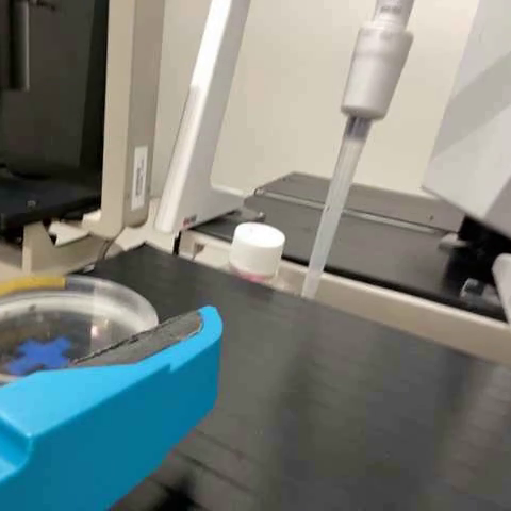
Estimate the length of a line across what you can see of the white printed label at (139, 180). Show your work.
Actual size ≈ 5.6 cm
Endpoints: (138, 209), (141, 146)
Size in pixels = √((141 - 138)² + (209 - 146)²) = 63 px
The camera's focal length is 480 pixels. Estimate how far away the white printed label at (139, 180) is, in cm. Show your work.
Depth = focal length × actual size / size in pixels = 480 × 5.6 / 63 = 42.7 cm
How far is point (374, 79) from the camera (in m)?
0.346
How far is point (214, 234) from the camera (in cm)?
48.2
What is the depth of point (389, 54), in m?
0.340
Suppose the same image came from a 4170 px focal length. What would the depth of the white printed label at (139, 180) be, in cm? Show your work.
Depth = focal length × actual size / size in pixels = 4170 × 5.6 / 63 = 370.7 cm
